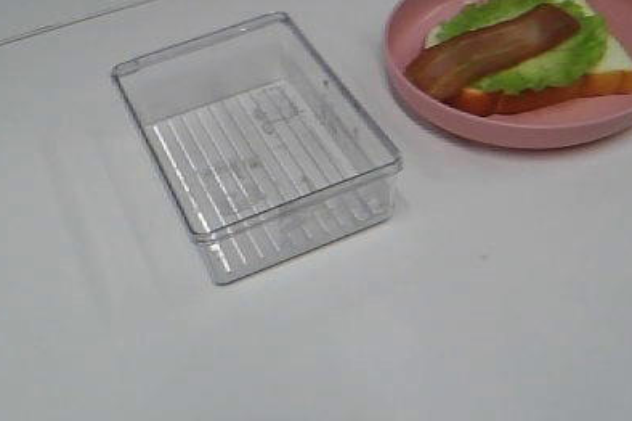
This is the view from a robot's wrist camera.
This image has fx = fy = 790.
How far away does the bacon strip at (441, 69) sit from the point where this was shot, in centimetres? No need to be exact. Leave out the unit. 54
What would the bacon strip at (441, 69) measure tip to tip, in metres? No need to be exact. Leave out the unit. 0.12
